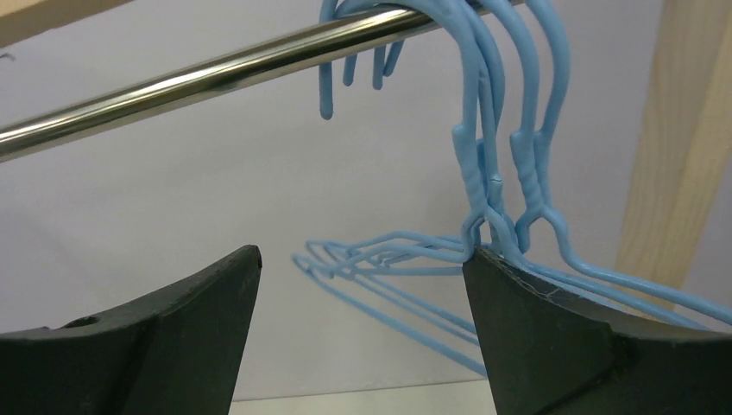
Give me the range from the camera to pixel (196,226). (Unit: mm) 427 mm
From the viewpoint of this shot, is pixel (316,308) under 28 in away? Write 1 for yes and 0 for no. 1
